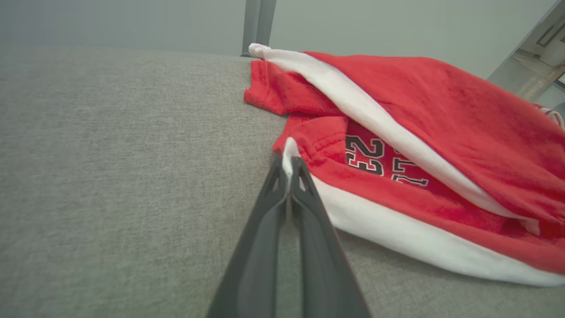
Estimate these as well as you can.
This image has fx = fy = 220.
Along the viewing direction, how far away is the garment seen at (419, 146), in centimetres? Around 13.7 cm
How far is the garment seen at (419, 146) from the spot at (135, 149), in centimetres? Around 17.5 cm
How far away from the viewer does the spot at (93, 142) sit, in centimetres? Around 12.2 cm
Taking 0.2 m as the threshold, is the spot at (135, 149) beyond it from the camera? No
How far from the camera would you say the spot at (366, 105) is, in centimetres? Around 15.1 cm
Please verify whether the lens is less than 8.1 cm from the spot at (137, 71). No
